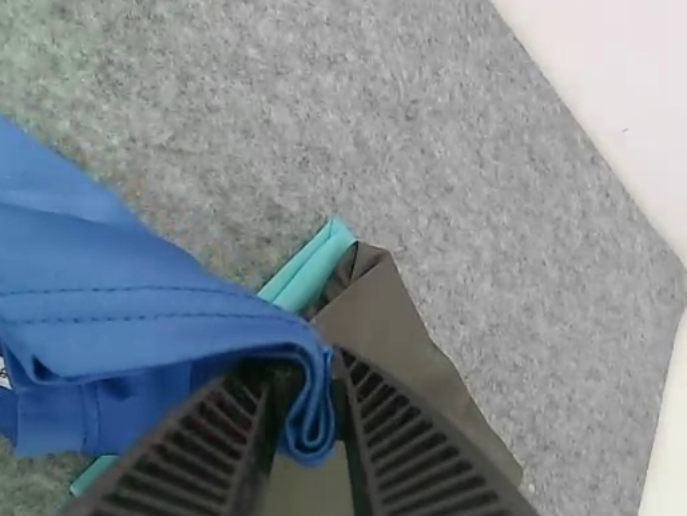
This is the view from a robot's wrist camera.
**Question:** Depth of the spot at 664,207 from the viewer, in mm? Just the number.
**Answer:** 533

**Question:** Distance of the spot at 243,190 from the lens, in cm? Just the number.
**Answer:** 29.5

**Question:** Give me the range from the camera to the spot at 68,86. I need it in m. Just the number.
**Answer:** 0.251

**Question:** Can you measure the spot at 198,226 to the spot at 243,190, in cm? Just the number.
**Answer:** 3.0

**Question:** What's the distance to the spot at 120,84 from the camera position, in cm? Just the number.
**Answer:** 26.4

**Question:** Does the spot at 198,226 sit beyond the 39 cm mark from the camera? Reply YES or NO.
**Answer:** NO

